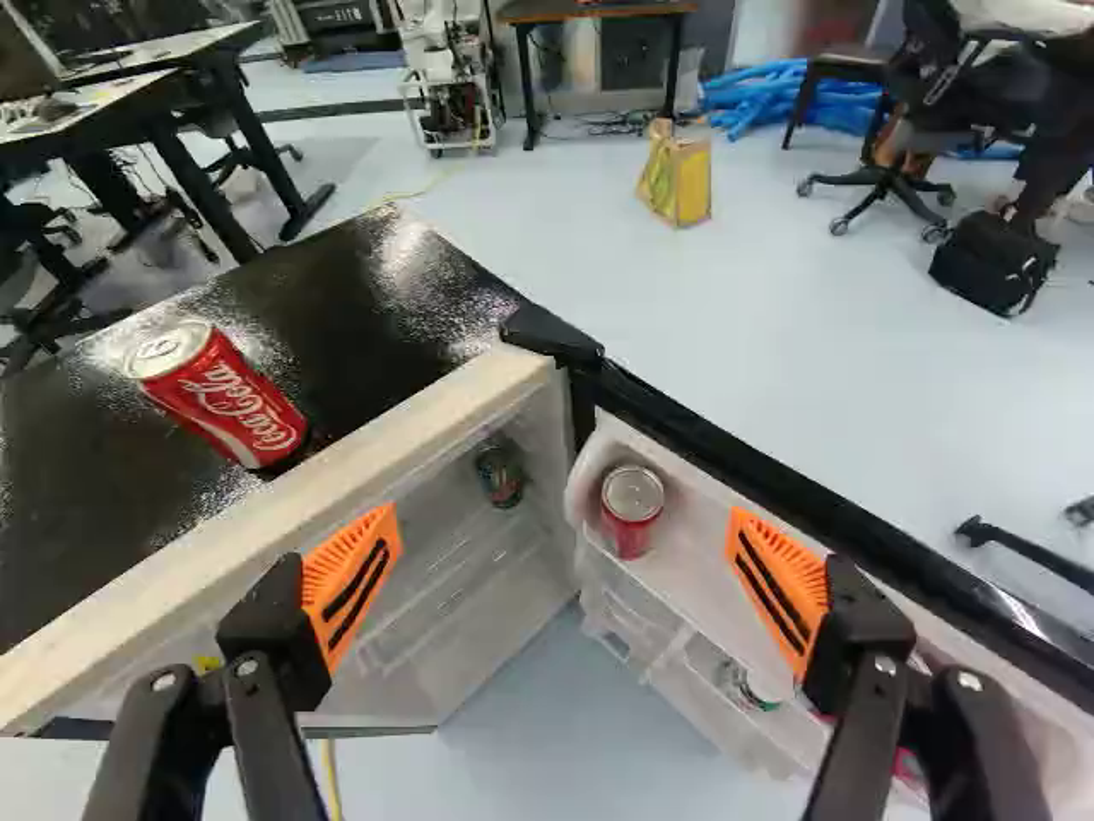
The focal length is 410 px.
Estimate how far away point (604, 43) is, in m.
2.559
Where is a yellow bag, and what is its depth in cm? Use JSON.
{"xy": [674, 187], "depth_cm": 187.0}
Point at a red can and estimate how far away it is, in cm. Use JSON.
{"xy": [192, 372], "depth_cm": 23.9}
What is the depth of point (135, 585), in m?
0.261
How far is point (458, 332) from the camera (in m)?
0.389
